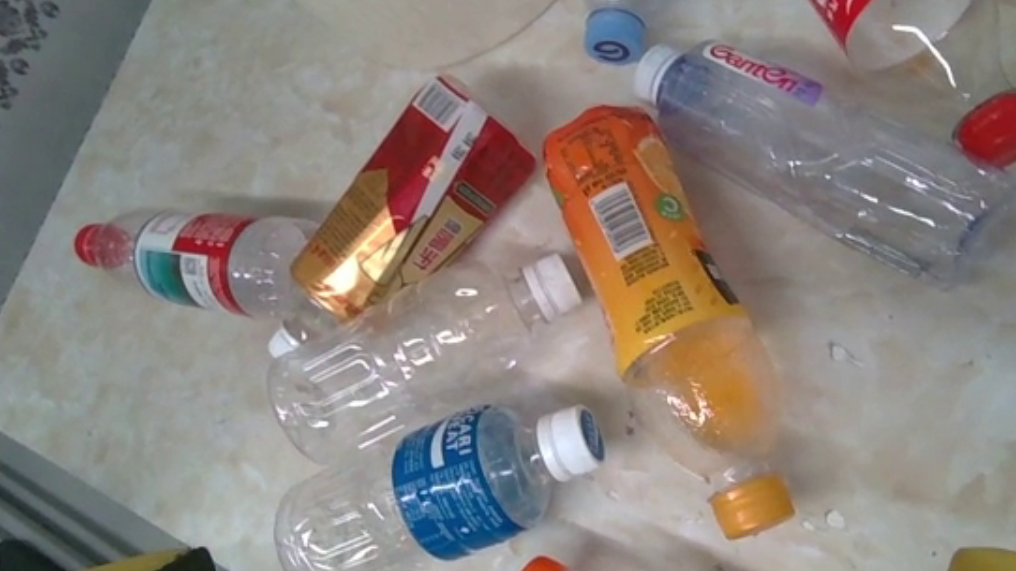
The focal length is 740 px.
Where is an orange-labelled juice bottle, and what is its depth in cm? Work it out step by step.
Location: (694, 364)
Endpoints: (574, 120), (772, 524)
Apparent size = sqrt((772 - 574)^2 + (524 - 120)^2) = 450 px
Real size ≈ 19.9 cm
Distance from the camera = focal length * real size / apparent size = 740 * 19.9 / 450 = 32.7 cm
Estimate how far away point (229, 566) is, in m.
0.44
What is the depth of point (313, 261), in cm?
39.3
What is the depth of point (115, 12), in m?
0.70
